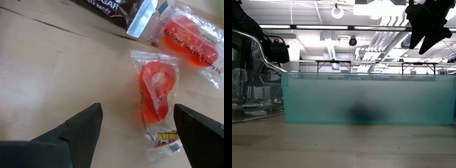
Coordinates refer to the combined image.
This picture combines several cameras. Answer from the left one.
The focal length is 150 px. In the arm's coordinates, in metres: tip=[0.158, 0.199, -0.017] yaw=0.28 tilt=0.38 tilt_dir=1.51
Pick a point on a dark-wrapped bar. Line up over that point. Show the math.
Dark-wrapped bar: pixel (115, 7)
Going straight down, the gripper lands at: (139, 111)
Offset right in the picture ~ -0.019 m
Offset up in the picture ~ 0.069 m
Picture right, in the arm's axes = (cos(yaw), sin(yaw)) = (cos(0.28), sin(0.28)) = (0.961, 0.276)
Picture up, in the arm's axes = (-sin(yaw), cos(yaw)) = (-0.276, 0.961)
Move = offset right * picture right + offset up * picture up = -0.019 * (0.961, 0.276) + 0.069 * (-0.276, 0.961) = (-0.037, 0.061) m
New position = tip + move = (0.158, 0.199) + (-0.037, 0.061) = (0.121, 0.260) m
Distance to move = sqrt((-0.037)**2 + 0.061**2) = 0.071 m
Lined up to begin with (within 0.02 m)? 0.071 >= 0.02, so no
